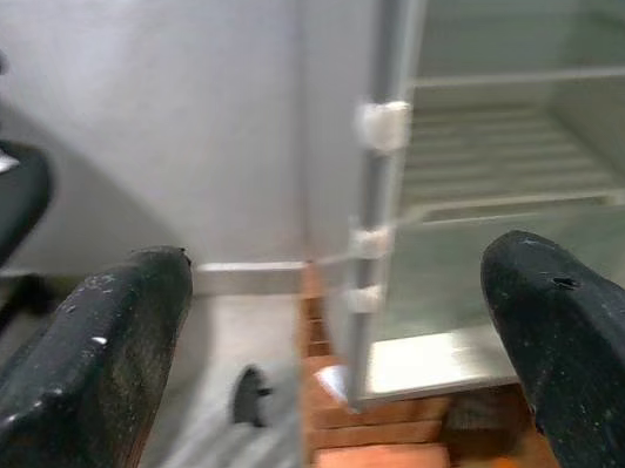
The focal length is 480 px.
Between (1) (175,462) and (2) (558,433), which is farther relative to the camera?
(1) (175,462)

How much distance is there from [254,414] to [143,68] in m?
0.654

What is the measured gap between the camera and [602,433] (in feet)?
0.216

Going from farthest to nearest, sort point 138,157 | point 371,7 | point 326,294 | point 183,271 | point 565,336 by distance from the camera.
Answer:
point 138,157 → point 326,294 → point 371,7 → point 183,271 → point 565,336

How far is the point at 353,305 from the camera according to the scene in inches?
21.01

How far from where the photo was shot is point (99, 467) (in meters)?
0.064

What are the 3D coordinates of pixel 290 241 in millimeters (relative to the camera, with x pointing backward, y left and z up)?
(-1045, 48, -16)

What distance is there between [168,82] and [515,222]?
610mm

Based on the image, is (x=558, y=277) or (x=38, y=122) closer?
(x=558, y=277)

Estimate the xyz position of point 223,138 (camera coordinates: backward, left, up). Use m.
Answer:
(-0.898, 0.166, 0.177)

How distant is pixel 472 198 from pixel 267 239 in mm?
551

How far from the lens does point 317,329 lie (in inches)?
35.66

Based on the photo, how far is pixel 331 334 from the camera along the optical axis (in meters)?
0.758

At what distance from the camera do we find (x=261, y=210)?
0.991 m

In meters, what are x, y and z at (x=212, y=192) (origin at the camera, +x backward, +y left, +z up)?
(-0.961, 0.202, 0.081)

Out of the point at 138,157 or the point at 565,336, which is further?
the point at 138,157

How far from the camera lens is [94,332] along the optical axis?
6.4cm

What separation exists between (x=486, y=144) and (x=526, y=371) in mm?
651

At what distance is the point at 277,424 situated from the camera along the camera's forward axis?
886mm

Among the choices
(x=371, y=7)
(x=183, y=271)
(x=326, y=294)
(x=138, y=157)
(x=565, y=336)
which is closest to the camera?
(x=565, y=336)

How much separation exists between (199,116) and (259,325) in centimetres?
46.1

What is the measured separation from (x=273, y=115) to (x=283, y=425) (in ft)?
1.879

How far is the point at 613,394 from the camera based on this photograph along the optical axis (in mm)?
63
